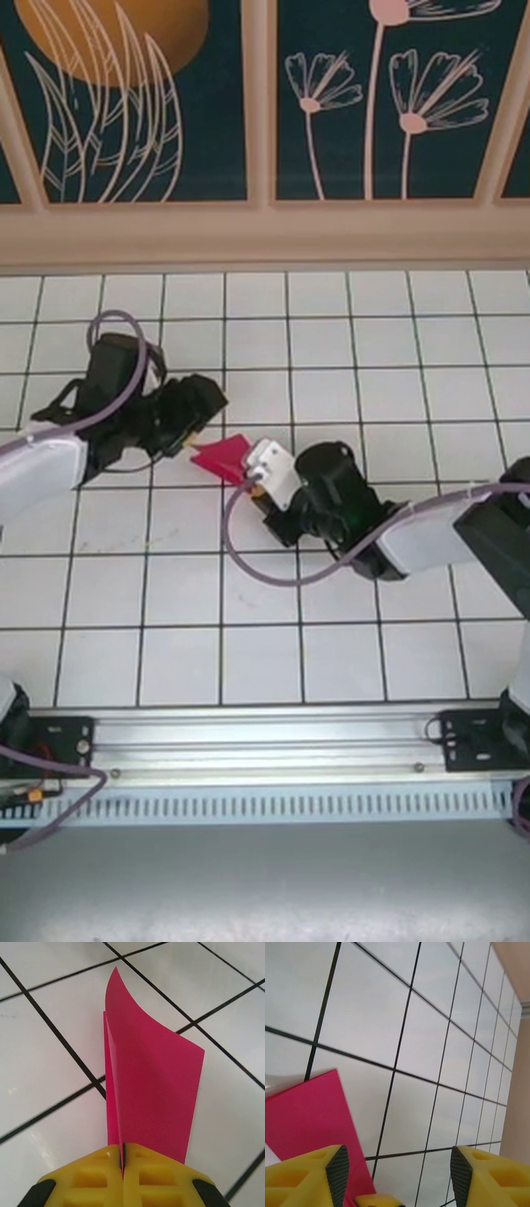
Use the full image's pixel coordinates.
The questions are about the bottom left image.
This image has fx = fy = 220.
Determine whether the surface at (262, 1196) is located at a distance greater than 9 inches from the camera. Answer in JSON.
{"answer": false}
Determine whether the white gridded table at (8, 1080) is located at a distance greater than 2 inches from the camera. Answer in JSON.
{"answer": true}
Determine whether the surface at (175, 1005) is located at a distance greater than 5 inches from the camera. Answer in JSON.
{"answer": true}
